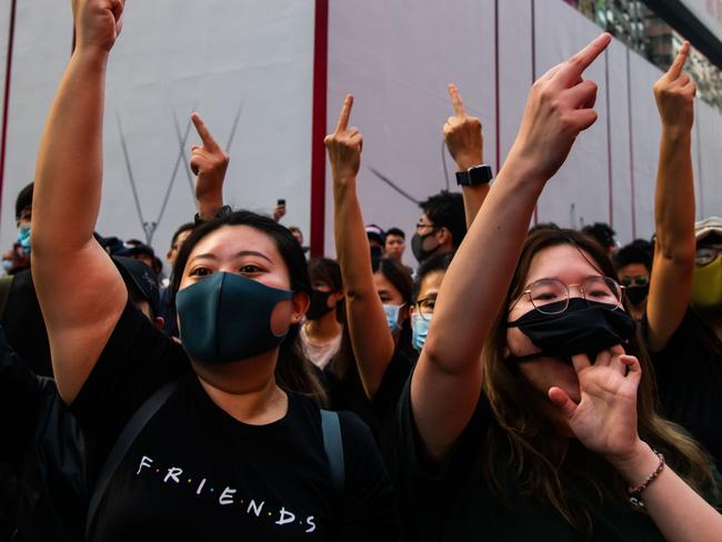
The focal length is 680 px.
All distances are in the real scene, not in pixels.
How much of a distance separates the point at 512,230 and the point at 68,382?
2.77ft

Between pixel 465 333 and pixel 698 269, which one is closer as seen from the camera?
pixel 465 333

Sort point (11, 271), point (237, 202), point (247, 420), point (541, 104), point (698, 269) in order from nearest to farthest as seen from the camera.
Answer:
point (541, 104) < point (247, 420) < point (698, 269) < point (11, 271) < point (237, 202)

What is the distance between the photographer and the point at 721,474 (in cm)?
171

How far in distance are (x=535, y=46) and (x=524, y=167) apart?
10072 millimetres

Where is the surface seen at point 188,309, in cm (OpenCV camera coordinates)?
(-36, 8, 143)

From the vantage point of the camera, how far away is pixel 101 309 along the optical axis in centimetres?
127

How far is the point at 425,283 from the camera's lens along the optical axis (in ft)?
8.37

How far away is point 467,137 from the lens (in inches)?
84.6

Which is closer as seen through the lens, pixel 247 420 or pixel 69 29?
pixel 247 420

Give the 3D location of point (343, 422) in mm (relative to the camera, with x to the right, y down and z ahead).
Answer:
(-37, 329, 1480)

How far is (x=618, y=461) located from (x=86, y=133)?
3.65 ft

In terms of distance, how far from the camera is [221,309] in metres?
1.39

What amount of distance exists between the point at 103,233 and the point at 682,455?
25.2 ft

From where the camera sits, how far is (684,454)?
1478 millimetres

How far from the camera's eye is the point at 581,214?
1116cm

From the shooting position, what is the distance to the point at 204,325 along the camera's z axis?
139 centimetres

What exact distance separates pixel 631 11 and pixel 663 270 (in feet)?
52.4

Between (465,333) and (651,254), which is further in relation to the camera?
(651,254)

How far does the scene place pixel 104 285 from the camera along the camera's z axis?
1271 millimetres

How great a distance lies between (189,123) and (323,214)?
207 cm

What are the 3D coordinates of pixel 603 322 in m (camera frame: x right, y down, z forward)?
(0.46, 0.10, 1.30)

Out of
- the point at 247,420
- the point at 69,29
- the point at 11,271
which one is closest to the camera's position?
the point at 247,420
